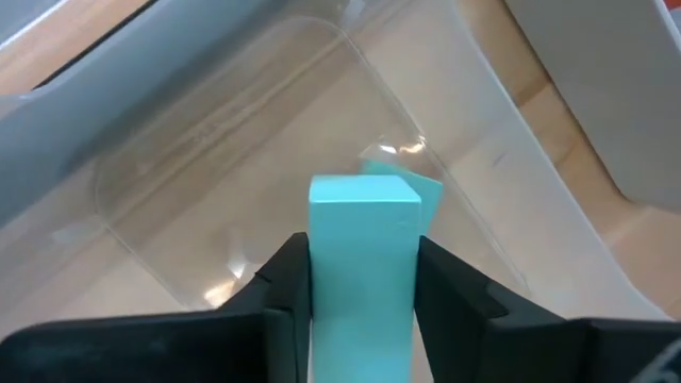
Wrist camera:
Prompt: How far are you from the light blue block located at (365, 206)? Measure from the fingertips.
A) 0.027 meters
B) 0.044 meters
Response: A)

